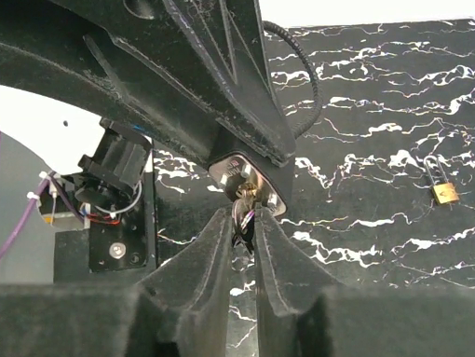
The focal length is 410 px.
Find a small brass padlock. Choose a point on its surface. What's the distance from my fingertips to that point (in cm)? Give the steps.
Where the fingertips would meet: pixel (242, 214), depth ~ 14.9 cm
Small brass padlock: pixel (445, 195), depth ~ 56.1 cm
Ahead = object depth - fingertip depth = 56.1 - 14.9 = 41.2 cm
Right of the fingertips ~ 27.8 cm
Down from the fingertips ~ 2.6 cm
Straight-line distance = sqrt(ahead**2 + right**2 + down**2) = sqrt(41.2**2 + 27.8**2 + 2.6**2) = 49.8 cm
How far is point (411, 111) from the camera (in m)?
0.62
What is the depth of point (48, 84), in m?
0.11
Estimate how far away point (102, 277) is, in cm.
48.9
